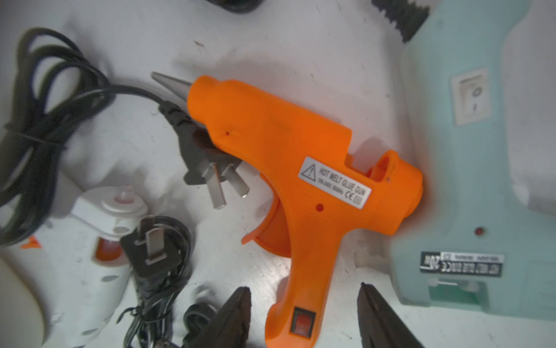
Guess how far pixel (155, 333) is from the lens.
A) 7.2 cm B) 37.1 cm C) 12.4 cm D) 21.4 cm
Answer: C
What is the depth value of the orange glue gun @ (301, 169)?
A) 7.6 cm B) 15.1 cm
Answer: A
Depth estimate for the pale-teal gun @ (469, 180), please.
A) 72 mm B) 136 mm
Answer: A
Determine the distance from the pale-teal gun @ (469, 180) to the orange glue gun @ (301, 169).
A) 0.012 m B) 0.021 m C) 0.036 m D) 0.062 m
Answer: D
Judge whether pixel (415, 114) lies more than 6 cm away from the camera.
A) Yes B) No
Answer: A
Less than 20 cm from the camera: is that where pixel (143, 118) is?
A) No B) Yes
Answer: B
